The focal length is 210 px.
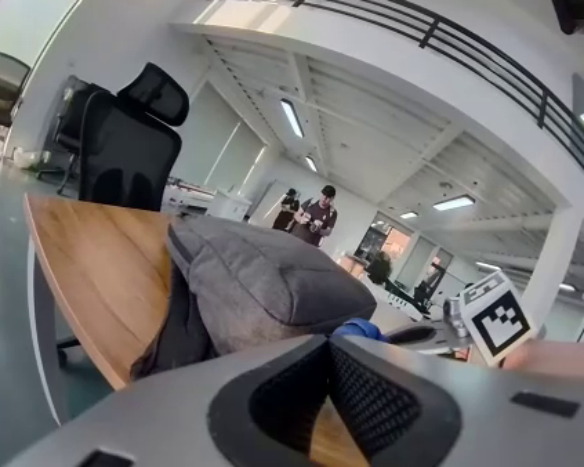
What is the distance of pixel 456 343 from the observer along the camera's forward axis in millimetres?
162

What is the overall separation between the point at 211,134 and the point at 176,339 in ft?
16.425

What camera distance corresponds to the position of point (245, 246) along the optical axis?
0.907ft

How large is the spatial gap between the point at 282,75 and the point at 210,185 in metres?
3.240

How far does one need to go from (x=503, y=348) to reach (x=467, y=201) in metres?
3.265

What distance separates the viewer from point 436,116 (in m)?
1.757

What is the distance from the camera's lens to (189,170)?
4334mm

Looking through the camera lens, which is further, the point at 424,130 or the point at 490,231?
the point at 490,231

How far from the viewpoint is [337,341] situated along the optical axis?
96 mm

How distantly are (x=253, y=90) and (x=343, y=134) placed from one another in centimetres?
205.7

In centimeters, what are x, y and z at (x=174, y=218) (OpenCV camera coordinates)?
(-23.8, -2.9, 40.4)

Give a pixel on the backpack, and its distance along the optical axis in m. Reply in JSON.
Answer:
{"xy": [261, 283], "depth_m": 0.216}

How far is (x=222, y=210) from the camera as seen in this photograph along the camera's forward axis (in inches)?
178.25

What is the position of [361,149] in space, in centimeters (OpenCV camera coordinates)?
(128.2, -160.4, 365.1)

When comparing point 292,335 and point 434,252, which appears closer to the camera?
point 292,335

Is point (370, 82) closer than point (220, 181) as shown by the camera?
Yes

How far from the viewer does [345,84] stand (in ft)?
7.276

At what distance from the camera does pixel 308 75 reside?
7.776ft
